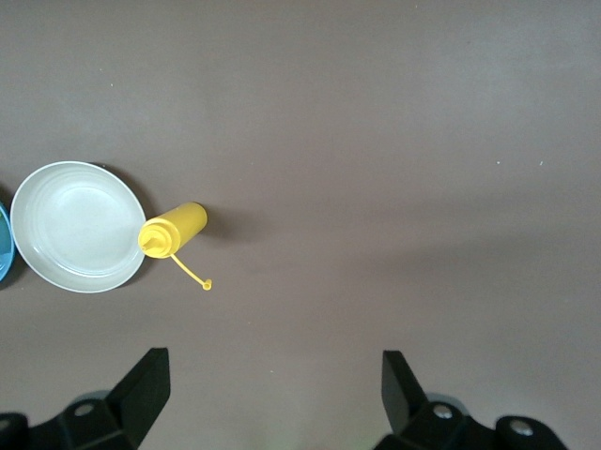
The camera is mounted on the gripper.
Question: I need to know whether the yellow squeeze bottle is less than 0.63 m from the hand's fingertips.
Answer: Yes.

